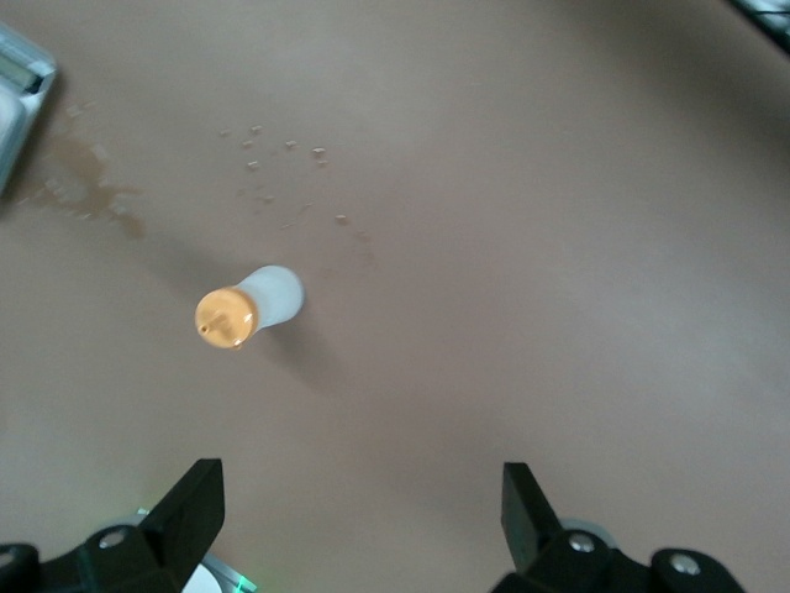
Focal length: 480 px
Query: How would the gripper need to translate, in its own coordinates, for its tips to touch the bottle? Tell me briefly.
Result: The move is 0.119 m to the left, 0.021 m up and 0.330 m forward.
